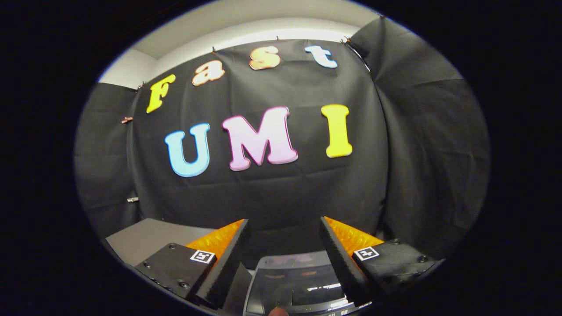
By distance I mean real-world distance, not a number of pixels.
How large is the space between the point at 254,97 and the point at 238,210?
701 mm

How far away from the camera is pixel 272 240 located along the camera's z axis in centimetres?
70.9

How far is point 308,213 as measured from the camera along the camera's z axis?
2.330 ft

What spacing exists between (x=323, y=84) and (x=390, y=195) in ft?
2.806

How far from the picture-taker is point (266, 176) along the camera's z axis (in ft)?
2.320

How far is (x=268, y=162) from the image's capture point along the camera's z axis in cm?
70.4

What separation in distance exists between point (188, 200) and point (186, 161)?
0.881 ft

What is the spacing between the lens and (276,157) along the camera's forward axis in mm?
703

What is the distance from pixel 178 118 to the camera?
64.5cm

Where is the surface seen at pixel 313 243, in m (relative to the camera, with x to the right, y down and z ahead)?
(0.172, 0.535, 0.712)

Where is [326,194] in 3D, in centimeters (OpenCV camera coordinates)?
(22.0, 18.1, 71.0)

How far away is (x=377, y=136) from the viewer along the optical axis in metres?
0.700

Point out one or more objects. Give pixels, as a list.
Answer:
- grey tabletop (145, 239)
- dark glossy lid (294, 285)

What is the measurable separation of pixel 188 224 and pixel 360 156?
3.805 ft

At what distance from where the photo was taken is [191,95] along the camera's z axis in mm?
644
